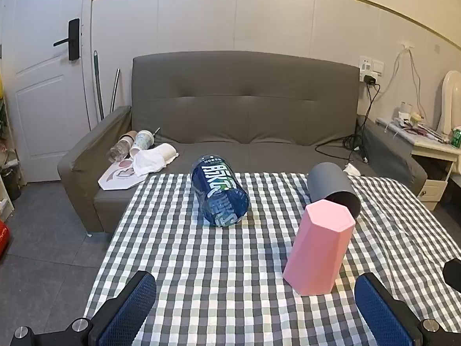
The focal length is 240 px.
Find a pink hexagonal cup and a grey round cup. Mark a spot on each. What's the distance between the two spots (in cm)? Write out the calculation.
Pink hexagonal cup: at (326, 229), depth ≈ 21.8 cm
Grey round cup: at (328, 183), depth ≈ 35.0 cm
Gap in the image plane ≈ 7.0 cm
Depth gap = 35.0 - 21.8 = 13.2 cm
Straight-line distance = √(gap in the image plane² + depth gap²) = √(7.0² + 13.2²) = 14.9 cm
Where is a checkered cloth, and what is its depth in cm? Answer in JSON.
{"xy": [227, 341], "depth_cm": 21.0}
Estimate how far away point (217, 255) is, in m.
0.31
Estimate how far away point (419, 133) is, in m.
1.12
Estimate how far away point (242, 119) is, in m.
1.12
